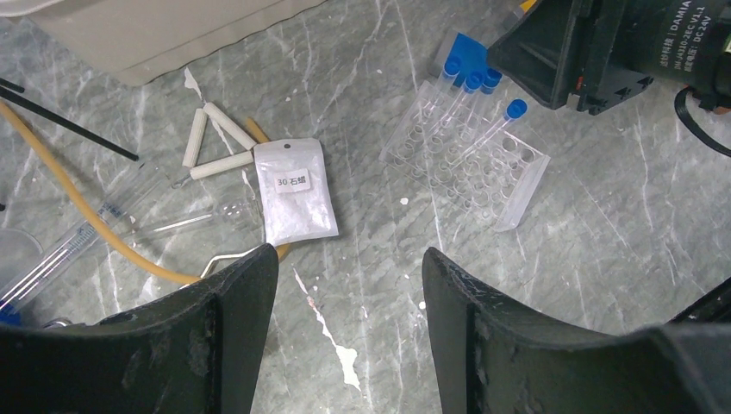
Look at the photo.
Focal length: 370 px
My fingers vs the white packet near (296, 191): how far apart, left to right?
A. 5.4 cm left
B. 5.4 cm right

A

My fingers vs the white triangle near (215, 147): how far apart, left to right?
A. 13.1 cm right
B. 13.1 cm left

B

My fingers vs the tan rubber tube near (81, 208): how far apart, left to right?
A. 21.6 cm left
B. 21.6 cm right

A

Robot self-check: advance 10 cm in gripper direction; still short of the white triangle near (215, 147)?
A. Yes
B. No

A

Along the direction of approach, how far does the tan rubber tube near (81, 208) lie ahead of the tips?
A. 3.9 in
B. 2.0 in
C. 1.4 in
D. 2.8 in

A

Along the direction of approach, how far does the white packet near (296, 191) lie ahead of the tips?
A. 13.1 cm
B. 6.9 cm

A

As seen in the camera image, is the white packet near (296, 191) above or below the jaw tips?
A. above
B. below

A

